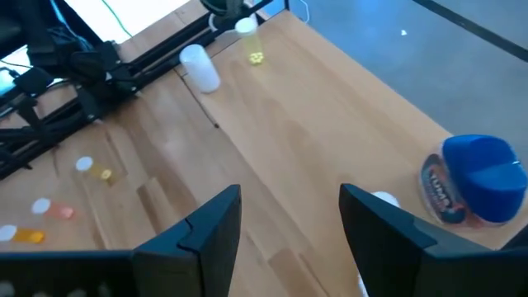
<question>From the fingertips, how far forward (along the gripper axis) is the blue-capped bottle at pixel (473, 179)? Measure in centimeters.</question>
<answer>7.3 cm or so.</answer>
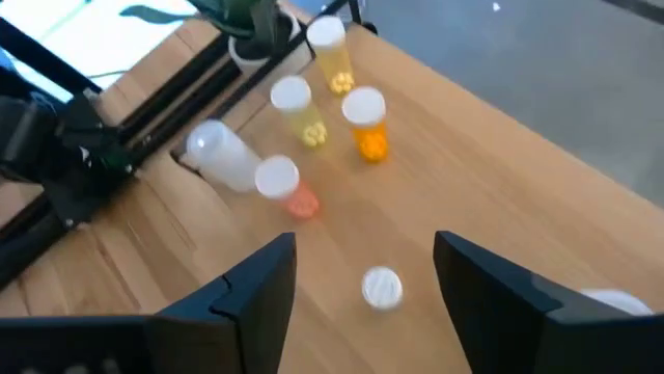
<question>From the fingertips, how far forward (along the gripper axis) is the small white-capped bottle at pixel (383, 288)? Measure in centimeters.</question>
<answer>3.8 cm or so.</answer>
